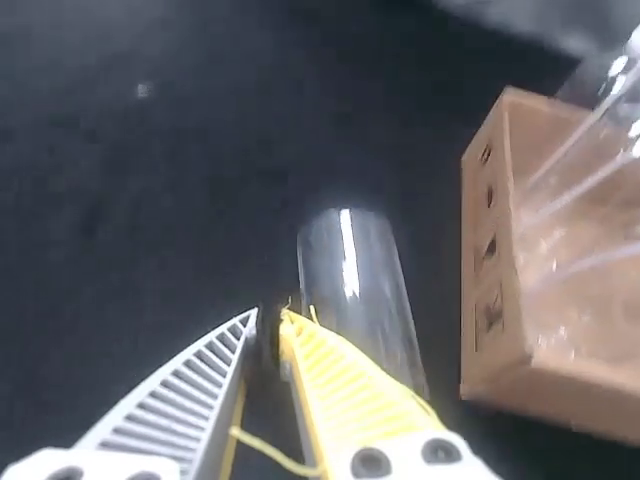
From the camera, how far is the spot at (575, 354)?
Answer:
22.2 centimetres.
So how far away from us is the box at (499, 271) in this picture?
Answer:
19.9 centimetres.
Find the depth of the spot at (531, 126).
Answer:
25.5 centimetres.
